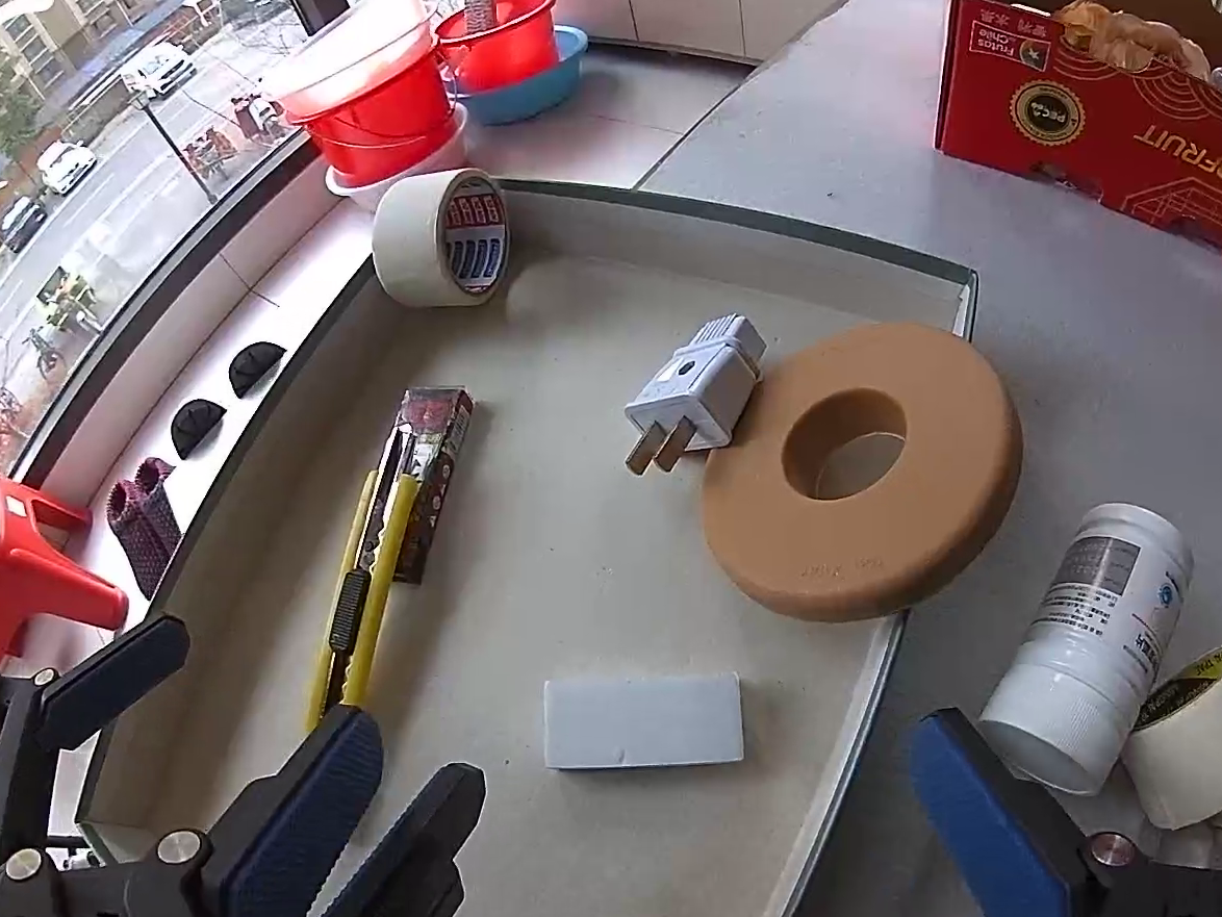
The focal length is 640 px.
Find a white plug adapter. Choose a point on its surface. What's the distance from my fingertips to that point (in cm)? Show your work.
Where the fingertips would meet: pixel (650, 703), depth ≈ 12.9 cm
White plug adapter: pixel (696, 404), depth ≈ 16.2 cm
Ahead = object depth - fingertip depth = 16.2 - 12.9 = 3.3 cm
Right of the fingertips ≈ 1.2 cm
Down from the fingertips ≈ -6.8 cm
Straight-line distance = sqrt(ahead^2 + right^2 + down^2) = sqrt(3.3^2 + 1.2^2 + (-6.8)^2) = 7.7 cm
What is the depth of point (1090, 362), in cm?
18.9
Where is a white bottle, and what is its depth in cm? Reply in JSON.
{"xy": [1097, 638], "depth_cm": 12.1}
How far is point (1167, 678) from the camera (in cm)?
14.4
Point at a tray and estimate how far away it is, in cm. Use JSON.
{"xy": [889, 648], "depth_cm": 13.2}
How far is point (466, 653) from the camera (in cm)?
17.7
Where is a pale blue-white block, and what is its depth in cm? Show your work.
Location: (644, 721)
Edges: (544, 724), (742, 717)
Apparent size = sqrt((742 - 544)^2 + (724 - 717)^2) = 198 px
True size ≈ 5.0 cm
Distance = focal length * true size / apparent size = 640 * 5.0 / 198 = 16.2 cm
